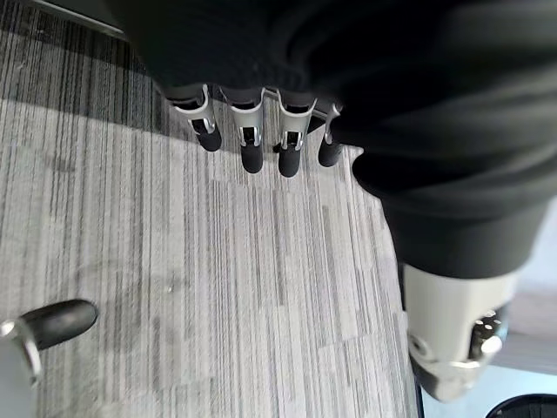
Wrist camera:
<question>camera to the spot at (213, 296) distance pls
Roughly is fine. Reply in plain English.</question>
<answer>The spot at (213, 296) has a depth from the camera of 25 inches.</answer>
<question>Camera-to-spot at (423, 294) range? Roughly is fine. Reply in plain English.</question>
<answer>The camera sees the spot at (423, 294) at a depth of 3 inches.</answer>
<question>Which has the larger distance to the camera, the spot at (273, 394) or the spot at (133, 345)? Reply in plain English.</question>
<answer>Ranking the spot at (273, 394) and the spot at (133, 345) by depth, the farther comes out as the spot at (273, 394).</answer>
<question>Estimate the distance from the camera to the spot at (42, 38). Roughly is fine. Reply in plain English.</question>
<answer>Seen from the camera, the spot at (42, 38) lies at a depth of 21 inches.</answer>
<question>Which has the larger distance to the camera, the spot at (147, 312) or the spot at (464, 380)? Reply in plain English.</question>
<answer>Depth comparison of the spot at (147, 312) and the spot at (464, 380): the farther is the spot at (147, 312).</answer>
